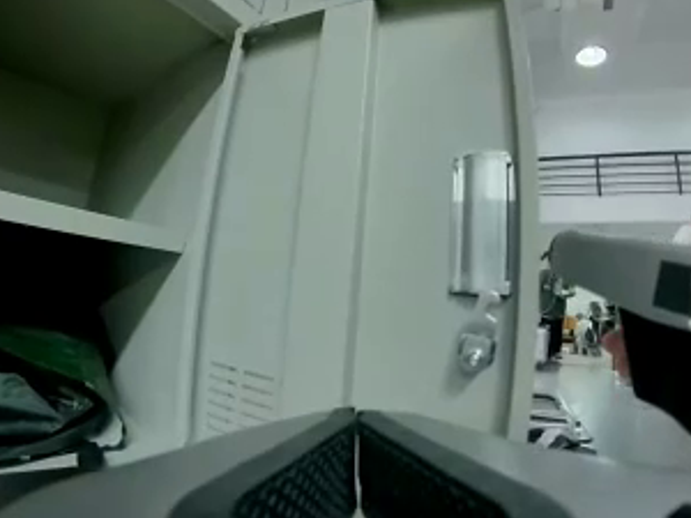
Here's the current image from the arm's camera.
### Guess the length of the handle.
9.2cm

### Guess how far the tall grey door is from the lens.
22.1cm

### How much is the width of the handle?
3.5cm

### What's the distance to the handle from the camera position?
20.2cm

